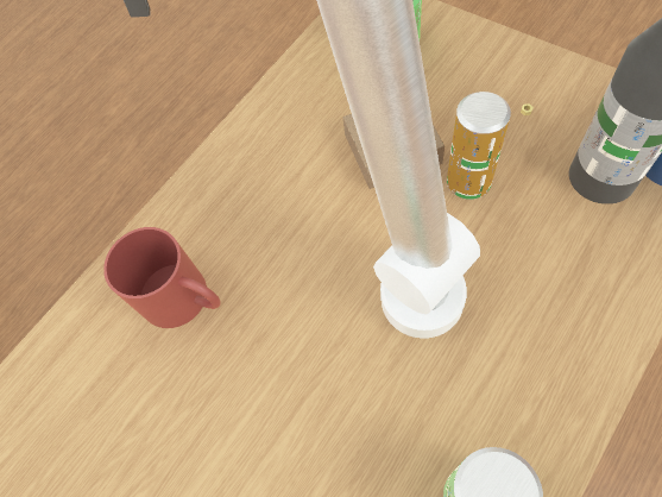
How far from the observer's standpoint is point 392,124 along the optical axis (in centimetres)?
37.1

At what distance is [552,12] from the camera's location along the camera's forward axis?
1.76m

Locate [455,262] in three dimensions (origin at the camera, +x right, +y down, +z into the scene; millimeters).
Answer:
(113, 13, 519)

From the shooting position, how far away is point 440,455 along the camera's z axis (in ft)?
1.85

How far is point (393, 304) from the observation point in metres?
0.60

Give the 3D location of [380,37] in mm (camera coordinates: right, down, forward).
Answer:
(28, -117, 321)

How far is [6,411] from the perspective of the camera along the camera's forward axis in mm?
626

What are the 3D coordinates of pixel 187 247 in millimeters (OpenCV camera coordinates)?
(-176, 0, 696)

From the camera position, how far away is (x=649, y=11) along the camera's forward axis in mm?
1725

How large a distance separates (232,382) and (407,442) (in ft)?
0.64

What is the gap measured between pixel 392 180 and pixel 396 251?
0.358 ft

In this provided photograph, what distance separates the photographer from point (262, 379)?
61.4 cm

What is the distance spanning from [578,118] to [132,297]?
57.2 cm

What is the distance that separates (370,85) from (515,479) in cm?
31.1

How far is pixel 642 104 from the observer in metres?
0.53

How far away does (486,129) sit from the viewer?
1.868ft
